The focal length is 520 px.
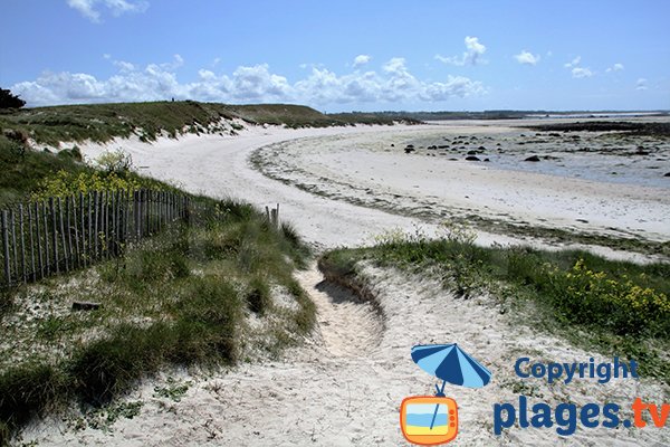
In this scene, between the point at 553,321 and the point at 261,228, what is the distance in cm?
721

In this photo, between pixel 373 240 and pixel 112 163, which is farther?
pixel 112 163

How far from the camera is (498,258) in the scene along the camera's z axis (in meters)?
10.6

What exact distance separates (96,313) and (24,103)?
42279mm

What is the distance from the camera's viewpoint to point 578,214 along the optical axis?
1977 centimetres

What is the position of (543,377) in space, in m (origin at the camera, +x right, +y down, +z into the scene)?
(2.59, 1.91, 6.50)

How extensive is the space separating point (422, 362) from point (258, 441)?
253 cm

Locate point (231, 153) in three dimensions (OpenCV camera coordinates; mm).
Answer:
(-7677, -5187, 38906)

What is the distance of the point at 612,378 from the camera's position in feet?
21.0

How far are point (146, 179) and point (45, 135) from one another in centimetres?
816

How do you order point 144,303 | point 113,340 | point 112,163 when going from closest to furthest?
point 113,340 < point 144,303 < point 112,163

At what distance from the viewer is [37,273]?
312 inches

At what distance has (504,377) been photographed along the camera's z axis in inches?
259

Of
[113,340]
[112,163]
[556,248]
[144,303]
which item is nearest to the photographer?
[113,340]

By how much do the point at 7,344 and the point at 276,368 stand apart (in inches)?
128

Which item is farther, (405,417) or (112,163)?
(112,163)

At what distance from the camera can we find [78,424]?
17.7ft

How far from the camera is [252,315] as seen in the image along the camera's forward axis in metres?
8.02

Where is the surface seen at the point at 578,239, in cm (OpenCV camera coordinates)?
(735, 49, 1577)

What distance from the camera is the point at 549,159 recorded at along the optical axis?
4119cm

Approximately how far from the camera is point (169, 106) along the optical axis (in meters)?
53.2

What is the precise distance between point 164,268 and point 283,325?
2.31 m

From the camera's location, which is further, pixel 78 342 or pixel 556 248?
pixel 556 248
